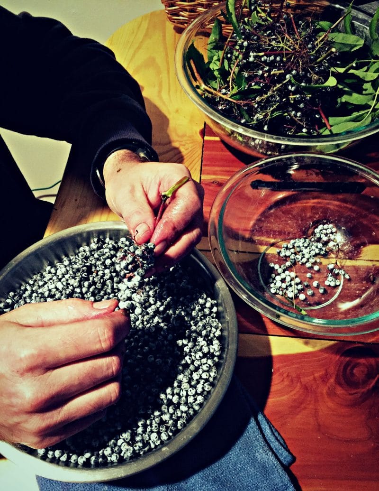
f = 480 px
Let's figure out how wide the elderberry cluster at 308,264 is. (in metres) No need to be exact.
approximately 0.09 m
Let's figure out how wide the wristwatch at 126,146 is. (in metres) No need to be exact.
approximately 0.03 m
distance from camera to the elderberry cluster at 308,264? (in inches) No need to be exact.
approximately 21 in
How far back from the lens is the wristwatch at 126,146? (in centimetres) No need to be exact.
approximately 56 cm
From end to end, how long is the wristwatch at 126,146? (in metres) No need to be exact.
approximately 0.07 m
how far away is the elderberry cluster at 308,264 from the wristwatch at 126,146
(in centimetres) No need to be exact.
approximately 25 cm
